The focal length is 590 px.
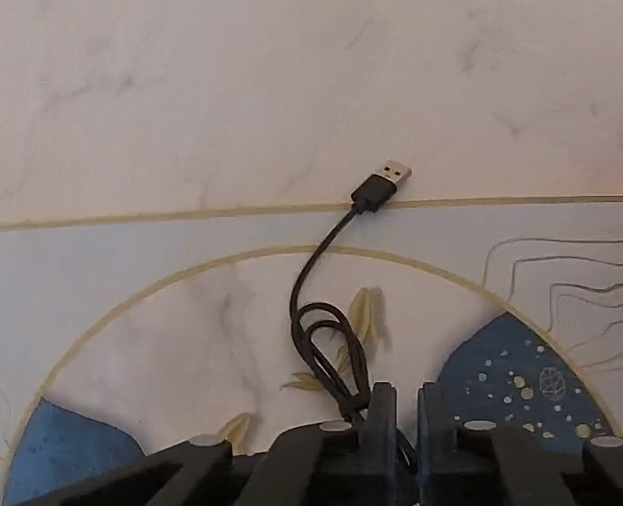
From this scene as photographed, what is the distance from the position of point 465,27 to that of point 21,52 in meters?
0.278

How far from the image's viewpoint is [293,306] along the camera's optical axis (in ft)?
0.751

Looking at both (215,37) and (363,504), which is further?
(215,37)

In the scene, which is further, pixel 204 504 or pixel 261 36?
pixel 261 36

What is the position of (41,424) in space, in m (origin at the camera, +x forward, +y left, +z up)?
(0.211, 0.110, -0.067)

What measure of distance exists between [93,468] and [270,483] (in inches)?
5.87

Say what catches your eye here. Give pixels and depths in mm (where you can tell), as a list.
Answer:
- patterned worktop [255, 65]: 304 mm
- black USB cable [325, 316]

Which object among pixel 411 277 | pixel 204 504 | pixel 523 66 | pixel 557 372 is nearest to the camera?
pixel 204 504

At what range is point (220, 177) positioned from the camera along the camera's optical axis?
266 millimetres

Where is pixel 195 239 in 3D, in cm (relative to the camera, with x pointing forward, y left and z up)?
(25.0, 5.0, 0.6)

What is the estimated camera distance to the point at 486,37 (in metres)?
0.310

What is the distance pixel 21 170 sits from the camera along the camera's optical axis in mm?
279

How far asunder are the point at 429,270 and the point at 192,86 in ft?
0.524

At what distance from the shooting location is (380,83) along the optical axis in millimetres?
292

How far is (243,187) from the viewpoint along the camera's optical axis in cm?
26.2

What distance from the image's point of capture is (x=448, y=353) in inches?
8.53

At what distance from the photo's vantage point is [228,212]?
256 millimetres

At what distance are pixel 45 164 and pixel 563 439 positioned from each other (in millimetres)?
270
